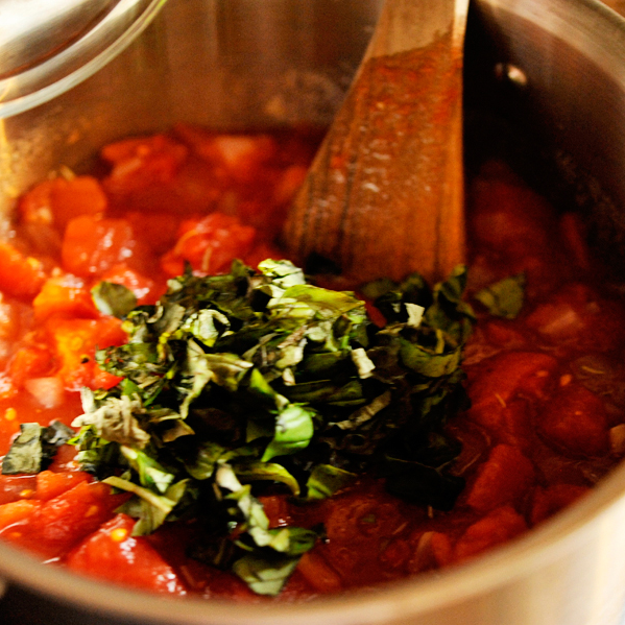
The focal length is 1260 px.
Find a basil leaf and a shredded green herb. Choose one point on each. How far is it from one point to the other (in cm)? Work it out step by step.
Basil leaf: pixel (148, 503), depth ≈ 29.6 cm
Shredded green herb: pixel (273, 404), depth ≈ 30.0 cm
Difference in the image plane ≈ 3.7 cm
Depth difference = 30.0 − 29.6 = 0.4 cm
Distance = √(difference in the image plane² + depth difference²) = √(3.7² + 0.4²) = 3.7 cm
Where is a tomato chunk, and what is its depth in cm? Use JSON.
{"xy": [65, 520], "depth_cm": 30.6}
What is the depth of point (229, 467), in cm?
29.7
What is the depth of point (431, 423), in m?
0.32
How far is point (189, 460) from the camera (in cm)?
30.3
